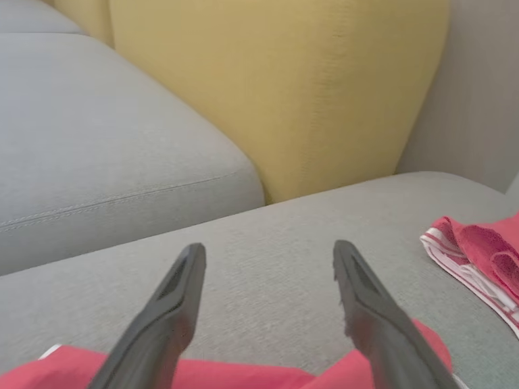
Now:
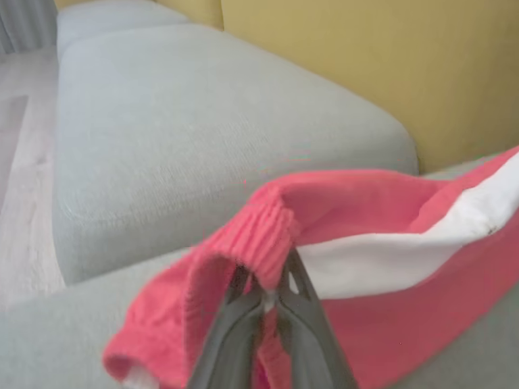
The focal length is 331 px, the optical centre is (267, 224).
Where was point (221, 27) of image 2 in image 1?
[111, 42]
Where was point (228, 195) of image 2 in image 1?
[35, 226]
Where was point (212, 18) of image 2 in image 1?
[103, 32]
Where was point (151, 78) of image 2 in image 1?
out of view
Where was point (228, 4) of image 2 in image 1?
[116, 21]
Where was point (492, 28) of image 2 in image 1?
[313, 81]
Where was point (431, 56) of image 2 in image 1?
[271, 99]
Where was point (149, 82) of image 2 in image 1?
out of view
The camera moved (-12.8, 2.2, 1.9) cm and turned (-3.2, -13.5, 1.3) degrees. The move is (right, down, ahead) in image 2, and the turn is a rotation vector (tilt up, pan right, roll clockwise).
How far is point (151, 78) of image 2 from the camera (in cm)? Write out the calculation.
In image 1: out of view, so can't triangulate
Depth ~ 65.1 cm
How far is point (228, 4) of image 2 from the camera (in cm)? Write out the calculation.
In image 1: (116, 21)
Lens distortion: too large to triangulate
Depth ~ 116.9 cm
